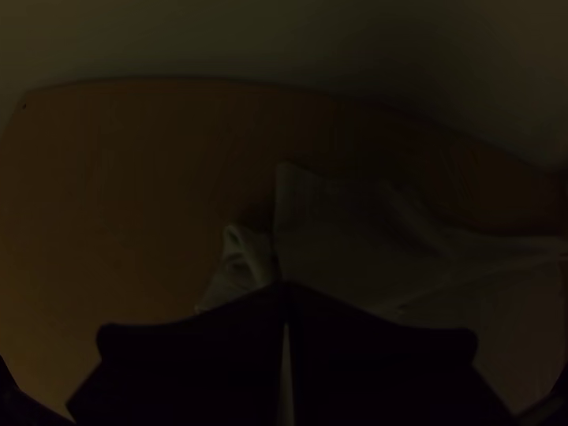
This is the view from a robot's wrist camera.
What distance is pixel (345, 35) from the camera at? A rough figure will do. Use a full sentence.
The z-distance from the camera to pixel (345, 35) is 25 cm.

Distance of pixel (434, 94) from the lens? A rough figure will do. Use a full sentence.
The image puts pixel (434, 94) at a depth of 32 cm.

Estimate the camera's range to pixel (309, 213). A rough figure will do. Use a full sentence.
The camera is separated from pixel (309, 213) by 21 cm.

how far away is pixel (394, 81) from the camera in this shot
A rough figure will do. Use a full sentence.
The scene depth at pixel (394, 81) is 31 cm.

Compare the depth of pixel (472, 126) and pixel (170, 108); which is closer to the camera? Use a full sentence.
Checking pixel (472, 126) against pixel (170, 108), the one with less depth is pixel (170, 108).

If I'm looking through this camera, how far away is pixel (202, 83)? A rough figure will do. Use a full sentence.
In this image, the depth of pixel (202, 83) is roughly 28 cm.

Now find how far pixel (394, 81) is from pixel (472, 126). A rough figure will do. Use a full sentence.
Pixel (394, 81) lies at a distance from pixel (472, 126) of about 20 cm.

